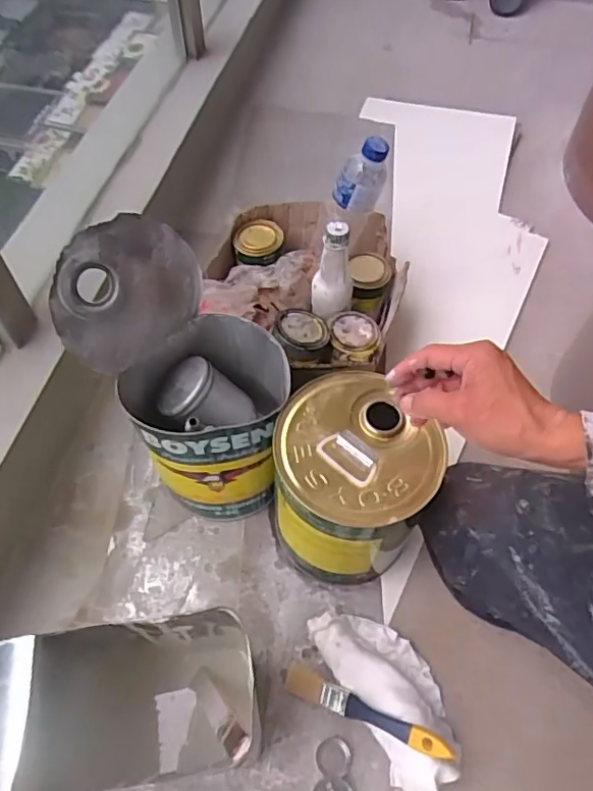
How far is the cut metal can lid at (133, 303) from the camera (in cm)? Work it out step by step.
Edges: (123, 212), (123, 372)
Physical size across the line of sight ≈ 15.4 cm
Apparent size = 372 - 212 = 160 px
Focal length ≈ 580 px
Depth = focal length * physical size / apparent size = 580 * 15.4 / 160 = 55.8 cm
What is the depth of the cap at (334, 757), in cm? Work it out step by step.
Edges: (334, 736), (334, 777)
Physical size across the line of sight ≈ 4.1 cm
Apparent size = 777 - 736 = 41 px
Depth = focal length * physical size / apparent size = 580 * 4.1 / 41 = 58.0 cm
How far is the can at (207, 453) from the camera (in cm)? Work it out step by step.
Edges: (203, 313), (204, 517)
Physical size across the line of sight ≈ 23.3 cm
Apparent size = sqrt((204 - 203)^2 + (517 - 313)^2) = 204 px
Depth = focal length * physical size / apparent size = 580 * 23.3 / 204 = 66.2 cm
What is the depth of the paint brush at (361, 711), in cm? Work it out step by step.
Edges: (287, 674), (455, 761)
Physical size across the line of sight ≈ 18.6 cm
Apparent size = sqrt((455 - 287)^2 + (761 - 674)^2) = 189 px
Depth = focal length * physical size / apparent size = 580 * 18.6 / 189 = 57.1 cm
